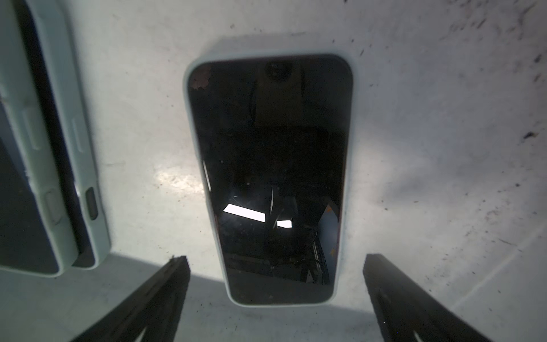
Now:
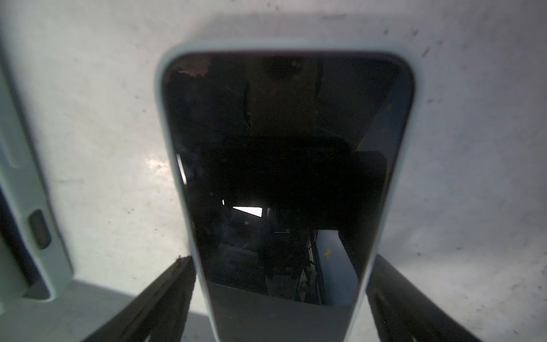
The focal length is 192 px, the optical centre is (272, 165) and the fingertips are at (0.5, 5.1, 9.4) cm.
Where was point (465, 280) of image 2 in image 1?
[427, 230]
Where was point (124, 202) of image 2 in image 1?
[155, 178]
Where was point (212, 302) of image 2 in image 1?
[226, 269]
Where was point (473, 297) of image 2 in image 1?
[436, 246]
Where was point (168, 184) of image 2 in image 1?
[189, 161]
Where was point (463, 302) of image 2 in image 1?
[429, 252]
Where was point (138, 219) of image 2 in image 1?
[164, 192]
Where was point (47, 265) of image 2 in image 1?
[95, 234]
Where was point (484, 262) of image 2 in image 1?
[438, 211]
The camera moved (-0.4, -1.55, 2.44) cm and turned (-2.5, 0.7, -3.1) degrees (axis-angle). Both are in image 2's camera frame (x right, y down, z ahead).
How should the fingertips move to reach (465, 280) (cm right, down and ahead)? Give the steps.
Same point in image 1: (427, 230)
Lens distortion: small
With the camera's turn undone = (427, 230) rotated by (2.5, -0.7, 3.1) degrees = (418, 228)
Disparity in y = 228 - 280 = -52 px
Pixels from centre = 228 - 165 = 63 px
Depth = (focal length * move down - pixels from centre * move ahead) / disparity = (192 * (-1.55) - 63 * 2.44) / (-52) = (-297.6 - 153.72) / (-52) = -451.32 / (-52) = 8.7 cm
Right of the camera ≈ 8.8 cm
Down from the camera ≈ 4.9 cm
From the fingertips = (right, down, depth) - fingertips = (8.8, 4.9, 8.7) - (0.5, 5.1, 9.4) = (8.3, -0.2, -0.7) cm
Would the fingertips close on that exact spot? no
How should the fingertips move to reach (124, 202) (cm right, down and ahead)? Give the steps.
Same point in image 1: (155, 178)
Lens distortion: small
With the camera's turn undone = (155, 178) rotated by (2.5, -0.7, 3.1) degrees = (152, 163)
Disparity in y = 163 - 202 = -39 px
Pixels from centre = 163 - 165 = -2 px
Depth = (focal length * move down - pixels from centre * move ahead) / disparity = (192 * (-1.55) - (-2) * 2.44) / (-39) = (-297.6 - (-4.88)) / (-39) = -292.72 / (-39) = 7.5 cm
Right of the camera = (x - centre x) * depth / focal length = (124 - 272) * 7.5 / 192 = -5.8 cm
Down from the camera = (y - centre y) * depth / focal length = (202 - 165) * 7.5 / 192 = 1.4 cm
From the fingertips = (right, down, depth) - fingertips = (-5.8, 1.4, 7.5) - (0.5, 5.1, 9.4) = (-6.3, -3.7, -1.9) cm
Would the fingertips close on that exact spot? no
